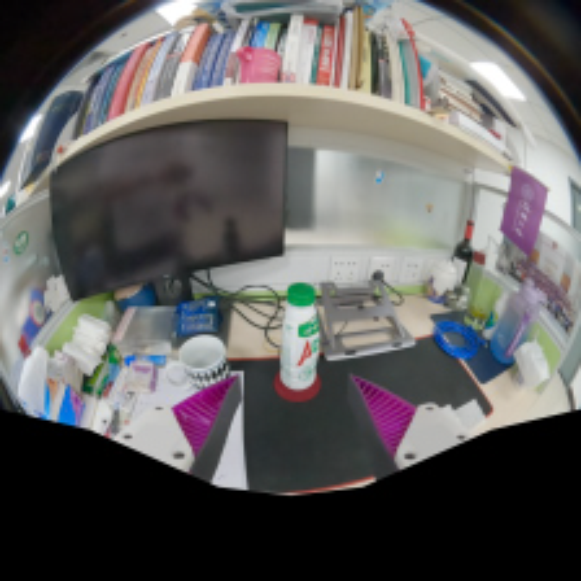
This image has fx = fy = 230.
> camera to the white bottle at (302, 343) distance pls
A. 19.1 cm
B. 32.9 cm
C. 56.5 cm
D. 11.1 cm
B
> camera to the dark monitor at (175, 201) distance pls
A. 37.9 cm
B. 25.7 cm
A
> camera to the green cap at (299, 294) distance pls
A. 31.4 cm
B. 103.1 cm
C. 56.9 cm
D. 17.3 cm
A
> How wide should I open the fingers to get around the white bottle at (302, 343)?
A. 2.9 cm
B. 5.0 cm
B
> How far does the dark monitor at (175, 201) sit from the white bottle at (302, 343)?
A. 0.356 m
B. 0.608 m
A
